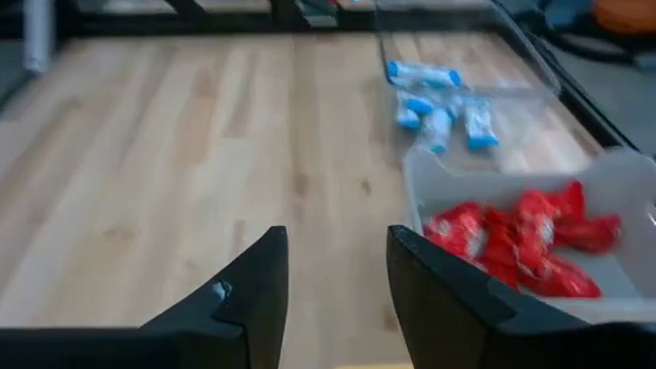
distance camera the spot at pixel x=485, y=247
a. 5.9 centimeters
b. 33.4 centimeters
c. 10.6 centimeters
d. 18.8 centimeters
b

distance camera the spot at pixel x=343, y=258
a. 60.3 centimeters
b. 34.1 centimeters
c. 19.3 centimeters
b

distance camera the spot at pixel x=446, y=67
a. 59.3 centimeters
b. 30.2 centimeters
a

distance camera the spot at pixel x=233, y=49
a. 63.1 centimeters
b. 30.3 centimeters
a

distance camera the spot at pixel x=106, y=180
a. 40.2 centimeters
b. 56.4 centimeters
a

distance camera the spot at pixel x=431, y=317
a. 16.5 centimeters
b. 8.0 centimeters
b

